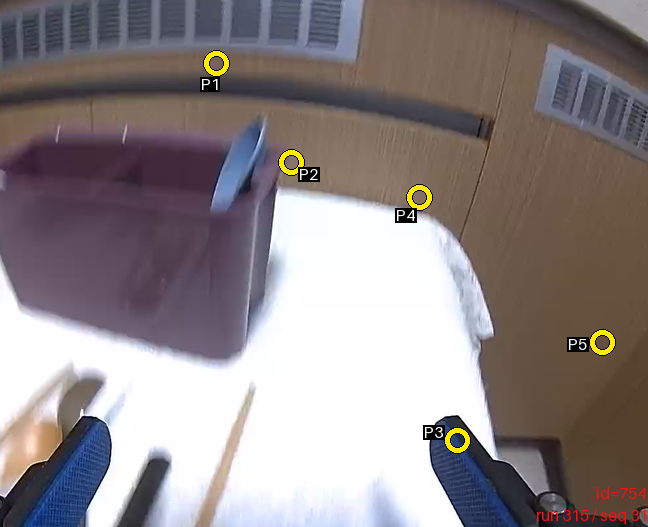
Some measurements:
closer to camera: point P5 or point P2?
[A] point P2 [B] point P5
A

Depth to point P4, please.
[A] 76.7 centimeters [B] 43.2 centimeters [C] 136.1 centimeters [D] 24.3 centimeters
B

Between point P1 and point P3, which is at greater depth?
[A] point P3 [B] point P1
B

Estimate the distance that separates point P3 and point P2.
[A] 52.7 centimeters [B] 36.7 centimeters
B

